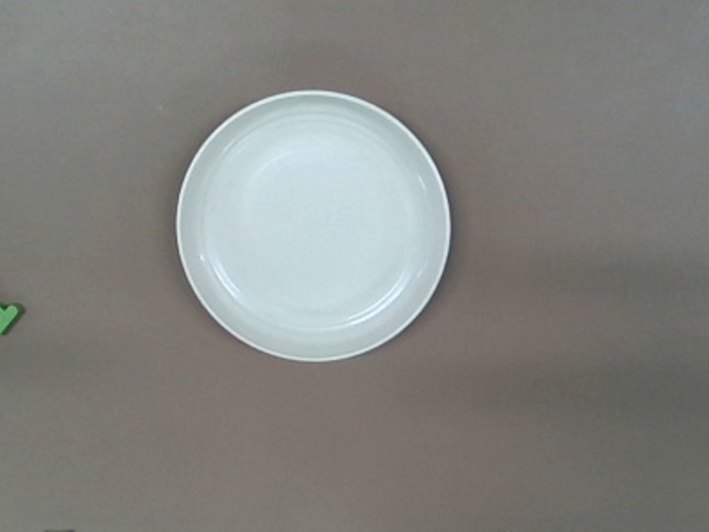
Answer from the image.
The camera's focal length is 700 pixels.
Give me the depth of the spot at x=477, y=226.
around 53.0 centimeters

Give me the depth of the spot at x=128, y=371.
around 55.7 centimeters

Is there an empty beige plate in view?
yes

